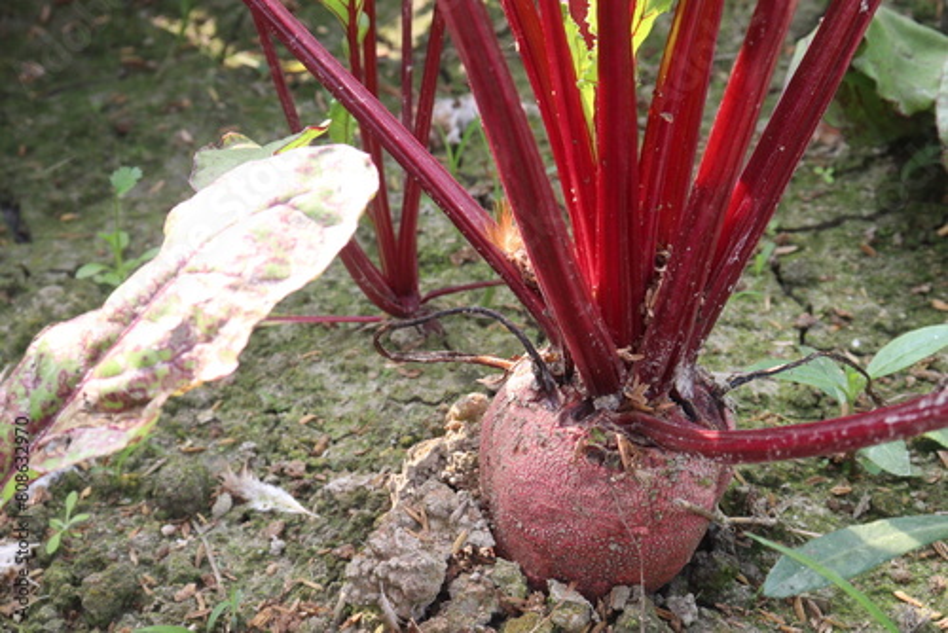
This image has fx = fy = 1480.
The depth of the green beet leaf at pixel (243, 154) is 19.0 inches.
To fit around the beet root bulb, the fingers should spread 2.9 inches.
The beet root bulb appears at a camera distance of 17.9 inches.
